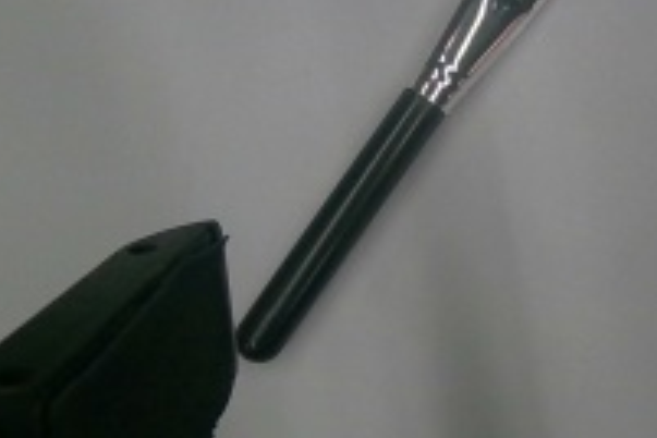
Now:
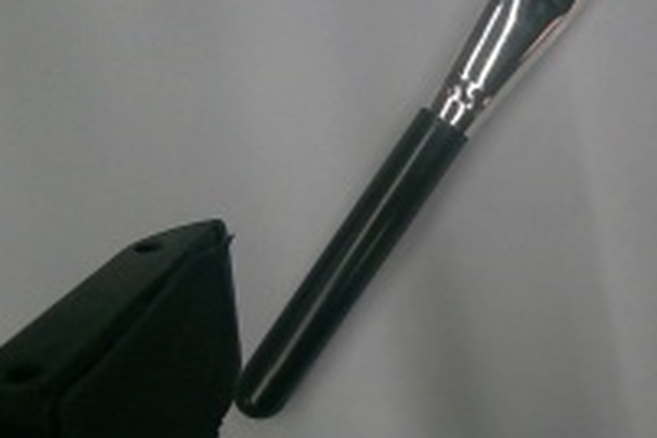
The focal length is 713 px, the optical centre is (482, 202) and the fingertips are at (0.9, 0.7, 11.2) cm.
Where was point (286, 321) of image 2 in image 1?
[286, 269]
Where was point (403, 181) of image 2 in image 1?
[387, 151]
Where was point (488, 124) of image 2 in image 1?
[462, 103]
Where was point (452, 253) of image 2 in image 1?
[431, 216]
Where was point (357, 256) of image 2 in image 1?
[349, 213]
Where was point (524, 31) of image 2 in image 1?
[493, 24]
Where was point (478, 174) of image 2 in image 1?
[455, 148]
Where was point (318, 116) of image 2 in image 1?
[314, 97]
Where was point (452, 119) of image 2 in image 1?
[431, 96]
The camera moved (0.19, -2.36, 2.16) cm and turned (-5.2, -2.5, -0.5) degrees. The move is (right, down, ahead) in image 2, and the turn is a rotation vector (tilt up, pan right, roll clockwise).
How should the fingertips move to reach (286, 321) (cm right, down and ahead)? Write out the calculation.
In image 1: (286, 269)
Lens distortion: small
With the camera's turn undone = (286, 269) rotated by (5.2, 2.5, 0.5) degrees = (320, 202)
Shift in y = 202 - 321 = -119 px
Pixels from centre = 202 - 202 = 0 px
Depth = (focal length · move down - pixels from centre · move ahead) / shift = (713 · (-2.36) - 0 · 2.16) / (-119) = (-1682.68 - 0) / (-119) = -1682.68 / (-119) = 14.1 cm
Right of the camera = (x - centre x) · depth / focal length = (286 - 482) · 14.1 / 713 = -3.9 cm
Down from the camera = (y - centre y) · depth / focal length = (321 - 202) · 14.1 / 713 = 2.4 cm
Offset = (right, down, depth) - fingertips = (-3.9, 2.4, 14.1) - (0.9, 0.7, 11.2) = (-4.8, 1.7, 2.9) cm
Between the fingers? no
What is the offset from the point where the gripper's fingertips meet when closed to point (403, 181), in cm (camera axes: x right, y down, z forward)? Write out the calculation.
In image 1: (387, 151)
Lens distortion: small
With the camera's turn undone = (387, 151) rotated by (5.2, 2.5, 0.5) degrees = (418, 85)
Shift in y = 85 - 181 = -96 px
Pixels from centre = 85 - 202 = -117 px
Depth = (focal length · move down - pixels from centre · move ahead) / shift = (713 · (-2.36) - (-117) · 2.16) / (-96) = (-1682.68 - (-252.72)) / (-96) = -1429.96 / (-96) = 14.9 cm
Right of the camera = (x - centre x) · depth / focal length = (403 - 482) · 14.9 / 713 = -1.7 cm
Down from the camera = (y - centre y) · depth / focal length = (181 - 202) · 14.9 / 713 = -0.4 cm
Offset = (right, down, depth) - fingertips = (-1.7, -0.4, 14.9) - (0.9, 0.7, 11.2) = (-2.6, -1.1, 3.7) cm
Between the fingers? no
